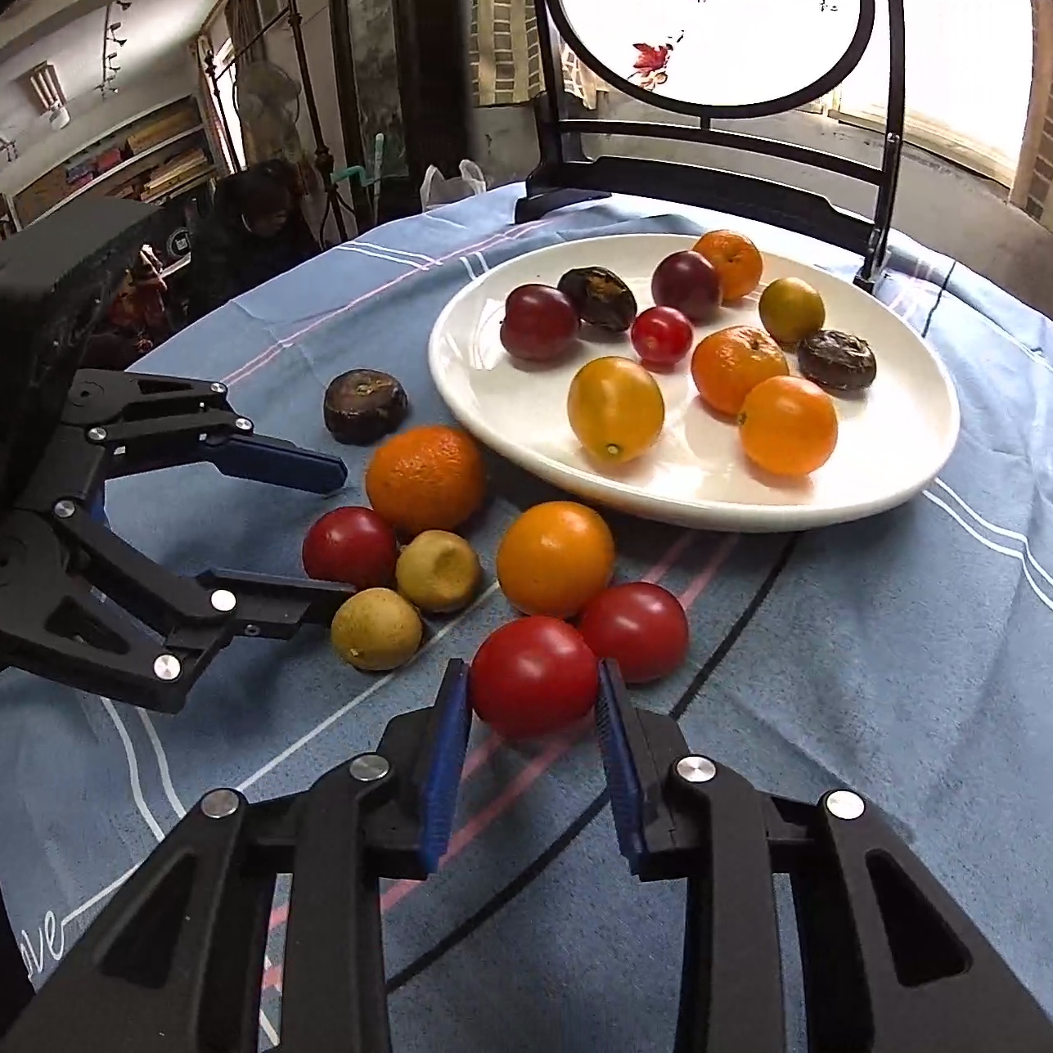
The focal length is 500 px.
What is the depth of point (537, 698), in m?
0.111
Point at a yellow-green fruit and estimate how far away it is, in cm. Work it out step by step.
Location: (374, 630)
Endpoints: (346, 600), (406, 660)
Apparent size = √((406 − 346)² + (660 − 600)²) = 85 px
Actual size ≈ 2.5 cm
Depth = focal length × actual size / apparent size = 500 × 2.5 / 85 = 14.7 cm
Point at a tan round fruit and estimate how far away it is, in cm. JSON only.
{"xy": [792, 308], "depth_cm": 21.6}
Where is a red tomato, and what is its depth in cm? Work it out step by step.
Location: (533, 681)
Endpoints: (513, 621), (550, 731)
Apparent size = √((550 − 513)² + (731 − 621)²) = 116 px
Actual size ≈ 2.8 cm
Depth = focal length × actual size / apparent size = 500 × 2.8 / 116 = 12.1 cm
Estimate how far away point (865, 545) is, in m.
0.159
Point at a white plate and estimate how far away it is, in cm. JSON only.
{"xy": [897, 430], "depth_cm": 18.1}
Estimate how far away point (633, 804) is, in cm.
7.2
